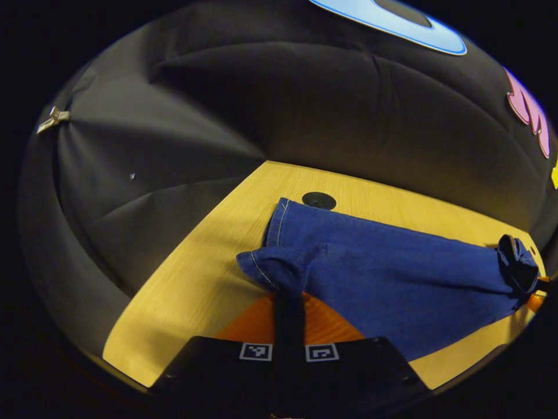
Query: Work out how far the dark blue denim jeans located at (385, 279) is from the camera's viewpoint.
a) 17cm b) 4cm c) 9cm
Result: a
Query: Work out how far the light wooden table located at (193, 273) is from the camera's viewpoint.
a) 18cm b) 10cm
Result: a
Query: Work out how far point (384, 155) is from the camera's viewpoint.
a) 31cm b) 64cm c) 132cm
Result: a
